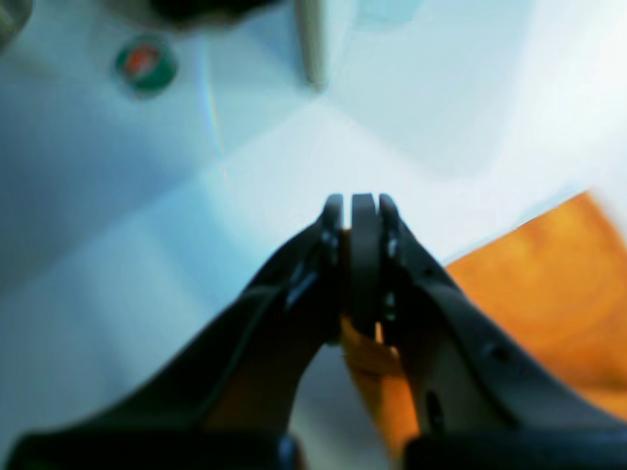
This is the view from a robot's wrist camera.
The picture puts the spot at (623, 153) at a depth of 11 inches.
The picture puts the t-shirt at pixel (572, 288) at a depth of 10 inches.
The picture puts the spot at (343, 60) at a depth of 15 inches.
The picture puts the white table at pixel (128, 262) at a depth of 13 inches.
The picture puts the spot at (425, 87) at a depth of 14 inches.
The picture puts the spot at (464, 85) at a depth of 13 inches.
